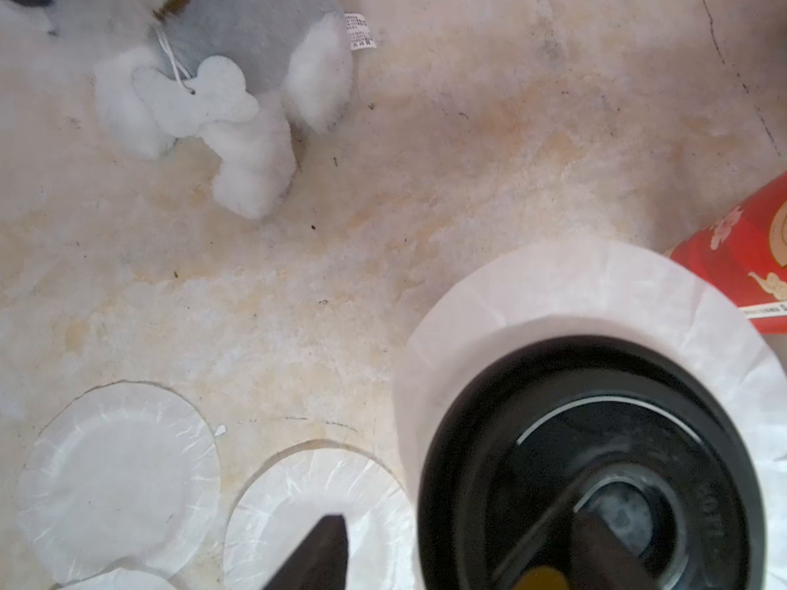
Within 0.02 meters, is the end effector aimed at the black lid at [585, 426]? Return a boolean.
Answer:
False
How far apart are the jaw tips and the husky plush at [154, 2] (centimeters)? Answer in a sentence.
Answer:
The gap from the gripper tips to the husky plush at [154, 2] is around 20.8 centimeters.
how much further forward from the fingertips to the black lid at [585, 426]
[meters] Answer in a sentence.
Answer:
Ignoring sideways offset, the black lid at [585, 426] is ahead of the fingertips along the gripper's axis by 0.013 meters.
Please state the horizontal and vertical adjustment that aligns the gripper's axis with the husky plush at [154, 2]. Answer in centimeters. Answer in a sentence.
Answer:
The sideways and vertical offset from the gripper's axis to the husky plush at [154, 2] is 11.7 centimeters left and 11.1 centimeters up.
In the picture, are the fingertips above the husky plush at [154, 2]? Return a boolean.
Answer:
False.
